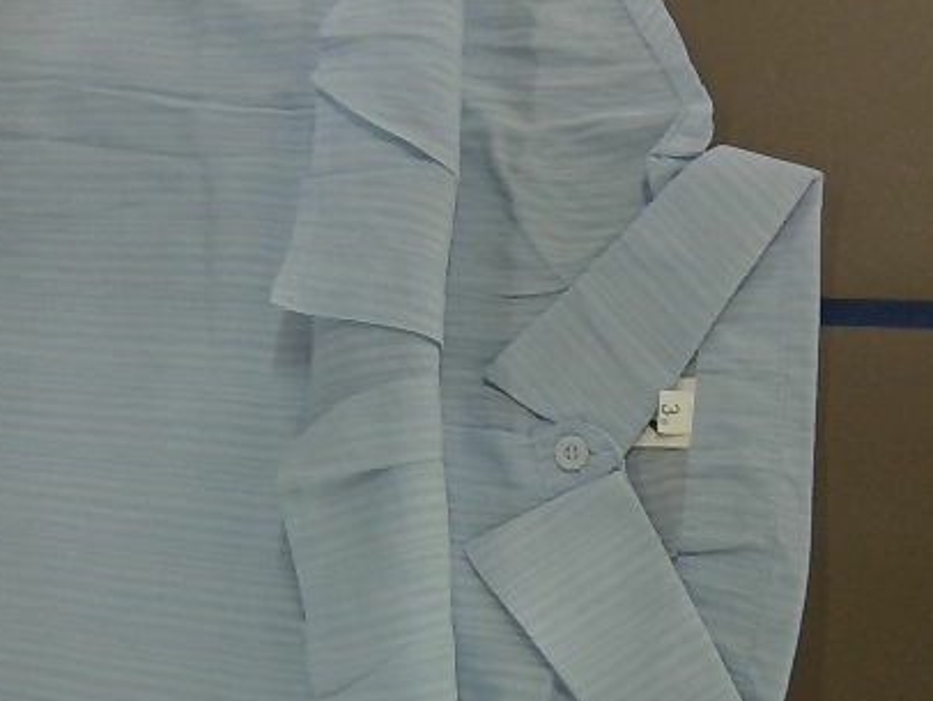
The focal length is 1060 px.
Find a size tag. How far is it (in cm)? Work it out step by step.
Location: (672, 426)
Edges: (662, 446), (668, 389)
Size in the image = √((668 - 662)² + (446 - 389)²) = 57 px
Physical size ≈ 2.0 cm
Depth = focal length × physical size / size in the image = 1060 × 2.0 / 57 = 37.2 cm
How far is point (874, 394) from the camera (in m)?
0.360
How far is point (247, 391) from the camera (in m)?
0.420
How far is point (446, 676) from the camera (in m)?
0.371
